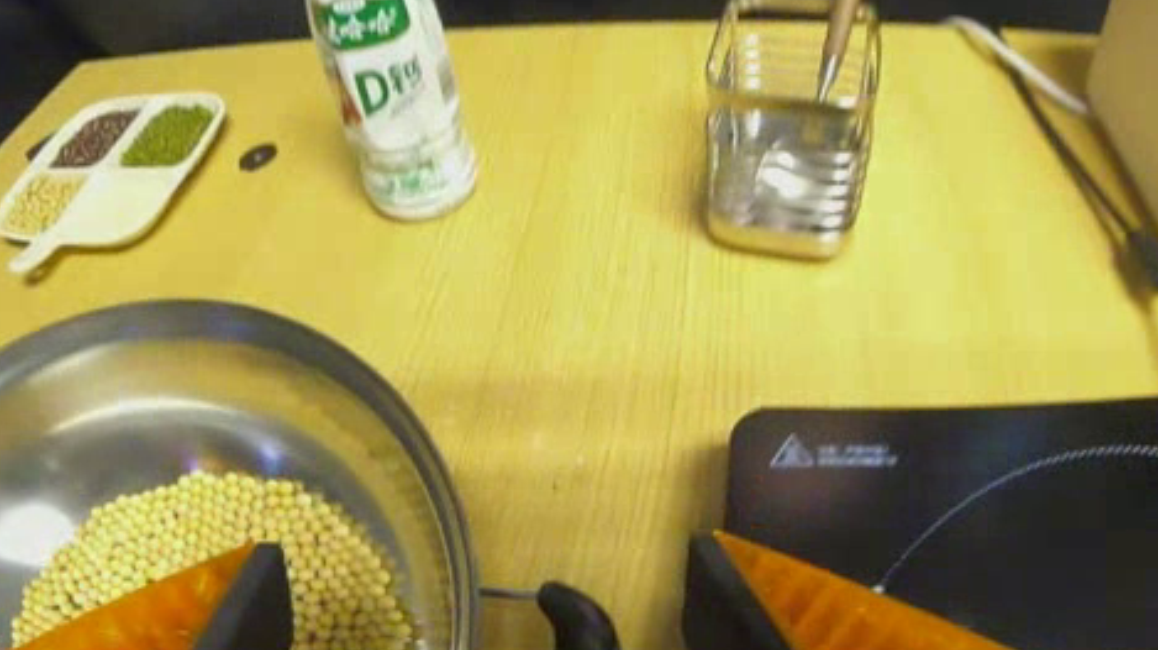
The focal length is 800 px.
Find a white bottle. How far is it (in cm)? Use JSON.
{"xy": [386, 45], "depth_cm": 37.5}
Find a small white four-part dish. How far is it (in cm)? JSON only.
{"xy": [112, 166], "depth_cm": 52.6}
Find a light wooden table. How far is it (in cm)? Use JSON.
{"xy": [598, 290], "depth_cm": 38.5}
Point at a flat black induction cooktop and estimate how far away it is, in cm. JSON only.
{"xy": [1117, 515], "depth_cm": 18.6}
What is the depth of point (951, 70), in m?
0.459
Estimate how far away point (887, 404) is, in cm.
30.1
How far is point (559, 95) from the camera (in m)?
0.514
